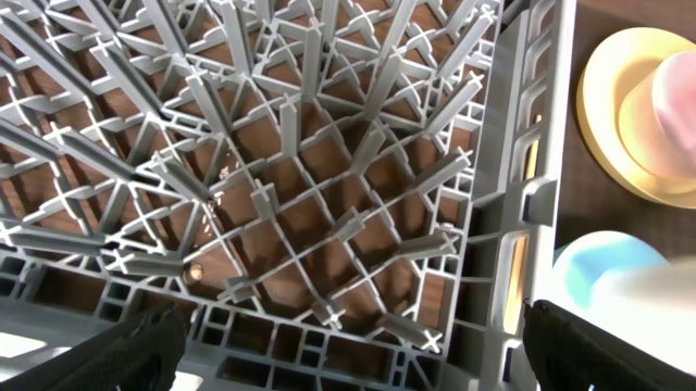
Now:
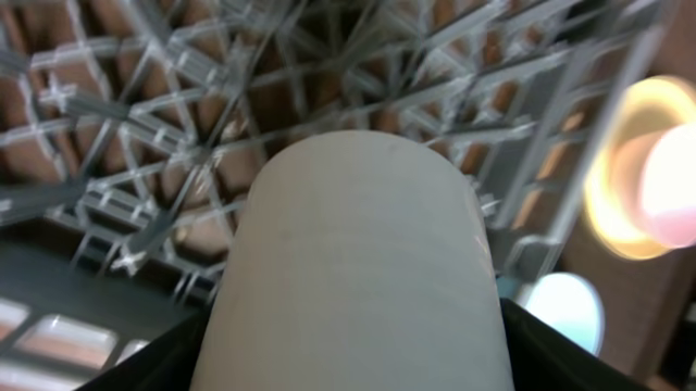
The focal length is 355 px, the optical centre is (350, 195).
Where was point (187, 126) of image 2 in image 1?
[186, 171]
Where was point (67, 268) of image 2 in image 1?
[92, 316]
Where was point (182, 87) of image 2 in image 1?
[178, 142]
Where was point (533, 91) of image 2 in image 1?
[498, 70]
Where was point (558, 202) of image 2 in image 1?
[542, 139]
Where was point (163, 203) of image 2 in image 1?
[173, 244]
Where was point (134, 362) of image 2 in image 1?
on the gripper
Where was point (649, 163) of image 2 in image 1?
[656, 104]
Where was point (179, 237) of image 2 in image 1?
[192, 274]
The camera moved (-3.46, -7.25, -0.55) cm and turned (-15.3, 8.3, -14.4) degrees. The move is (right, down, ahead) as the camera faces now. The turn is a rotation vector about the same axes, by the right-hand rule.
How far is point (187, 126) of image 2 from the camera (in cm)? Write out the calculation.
In image 1: (186, 171)
Lens distortion: small
Corrected for the turn = (186, 171) rotated by (15.3, -8.3, 14.4) degrees = (129, 11)
Shift in y = 11 - 126 = -115 px
Pixels from centre = 11 - 195 = -184 px
Depth = (focal length · move down - pixels from centre · move ahead) / shift = (355 · (-7.25) - (-184) · (-0.55)) / (-115) = (-2573.75 - 101.2) / (-115) = -2674.95 / (-115) = 23.3 cm
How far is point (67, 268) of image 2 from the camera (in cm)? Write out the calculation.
In image 1: (92, 316)
Lens distortion: small
Corrected for the turn = (92, 316) rotated by (15.3, -8.3, 14.4) degrees = (1, 147)
Shift in y = 147 - 268 = -121 px
Pixels from centre = 147 - 195 = -48 px
Depth = (focal length · move down - pixels from centre · move ahead) / shift = (355 · (-7.25) - (-48) · (-0.55)) / (-121) = (-2573.75 - 26.4) / (-121) = -2600.15 / (-121) = 21.5 cm
